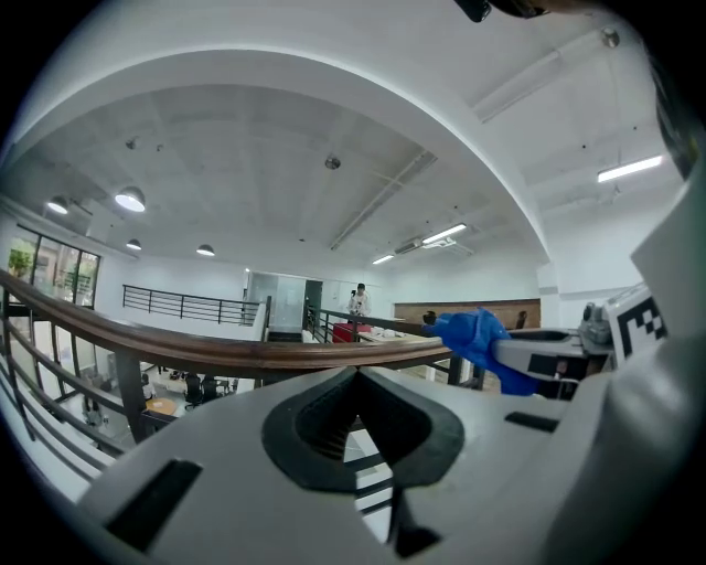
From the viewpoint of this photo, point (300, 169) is 2.65 m away.
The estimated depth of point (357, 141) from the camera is 2.02 m.
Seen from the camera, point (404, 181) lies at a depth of 2.55 m.
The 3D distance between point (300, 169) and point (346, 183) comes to 0.94 m.
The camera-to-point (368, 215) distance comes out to 3.71 m.
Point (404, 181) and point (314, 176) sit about 1.68 m from each other.
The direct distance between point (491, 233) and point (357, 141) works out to 3.57 m.
